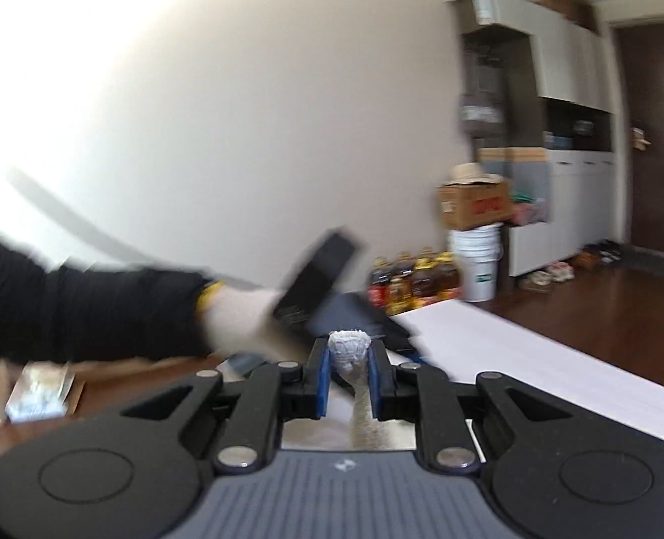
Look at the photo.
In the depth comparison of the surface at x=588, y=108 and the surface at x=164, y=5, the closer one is the surface at x=164, y=5.
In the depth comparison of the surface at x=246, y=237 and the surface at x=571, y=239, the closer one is the surface at x=246, y=237.
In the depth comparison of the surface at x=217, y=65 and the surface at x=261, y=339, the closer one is the surface at x=261, y=339.
